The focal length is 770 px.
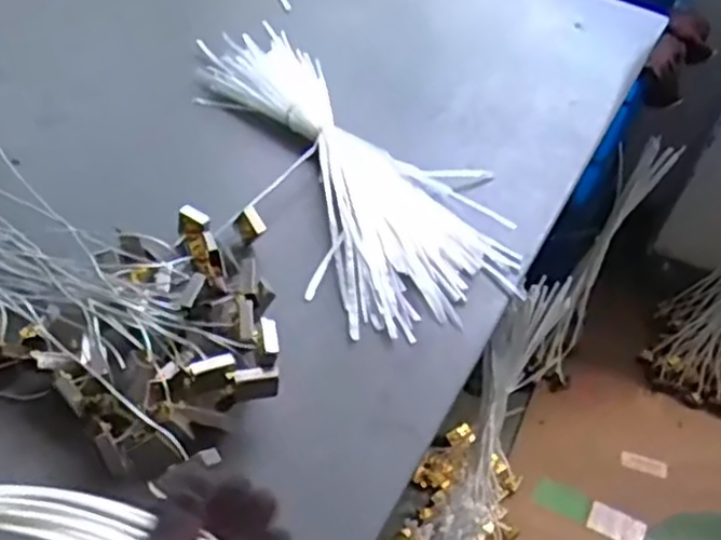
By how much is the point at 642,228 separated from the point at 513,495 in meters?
0.715

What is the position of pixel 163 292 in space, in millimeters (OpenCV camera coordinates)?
(-158, 18, 615)

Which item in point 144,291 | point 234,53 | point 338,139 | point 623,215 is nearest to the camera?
point 144,291

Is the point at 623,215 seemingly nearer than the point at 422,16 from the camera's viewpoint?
No

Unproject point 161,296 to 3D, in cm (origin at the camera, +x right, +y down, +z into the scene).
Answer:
(-15.8, 2.1, 61.1)

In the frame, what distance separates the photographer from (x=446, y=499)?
137.8 centimetres

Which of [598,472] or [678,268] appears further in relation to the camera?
[678,268]

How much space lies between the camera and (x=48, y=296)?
608 mm

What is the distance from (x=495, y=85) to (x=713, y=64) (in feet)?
2.500

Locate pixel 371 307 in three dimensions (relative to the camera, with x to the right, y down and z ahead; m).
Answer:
(0.010, 0.033, 0.673)

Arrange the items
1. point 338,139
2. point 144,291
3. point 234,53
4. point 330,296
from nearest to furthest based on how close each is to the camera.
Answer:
1. point 144,291
2. point 330,296
3. point 338,139
4. point 234,53

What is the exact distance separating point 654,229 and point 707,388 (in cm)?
37.1

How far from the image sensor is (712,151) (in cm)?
159.3

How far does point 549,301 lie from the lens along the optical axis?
3.550ft

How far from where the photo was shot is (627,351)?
5.549 ft

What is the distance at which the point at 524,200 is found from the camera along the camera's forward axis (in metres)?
0.803

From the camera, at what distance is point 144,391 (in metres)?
0.554

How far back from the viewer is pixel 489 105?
36.78 inches

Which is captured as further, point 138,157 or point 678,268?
point 678,268

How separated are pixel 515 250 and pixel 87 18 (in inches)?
24.39

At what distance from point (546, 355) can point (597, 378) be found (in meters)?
0.128

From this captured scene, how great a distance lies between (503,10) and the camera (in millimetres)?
1130

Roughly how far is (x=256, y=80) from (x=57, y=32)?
27.8 centimetres
